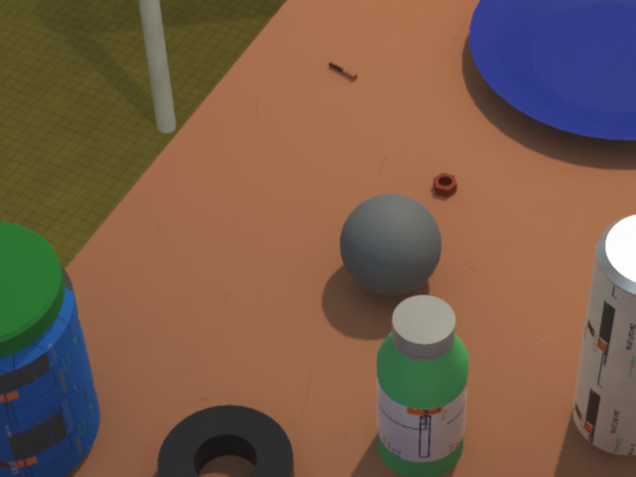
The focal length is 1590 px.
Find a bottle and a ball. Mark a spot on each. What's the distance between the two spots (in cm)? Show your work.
Bottle: pixel (421, 390), depth ≈ 76.1 cm
Ball: pixel (391, 244), depth ≈ 85.6 cm
Gap in the image plane ≈ 7.0 cm
Depth gap = 85.6 - 76.1 = 9.5 cm
Distance = √(gap in the image plane² + depth gap²) = √(7.0² + 9.5²) = 11.8 cm
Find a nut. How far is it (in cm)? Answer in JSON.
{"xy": [443, 189], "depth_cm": 94.2}
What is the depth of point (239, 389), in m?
0.856
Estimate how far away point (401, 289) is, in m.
0.872
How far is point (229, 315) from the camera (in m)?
0.891
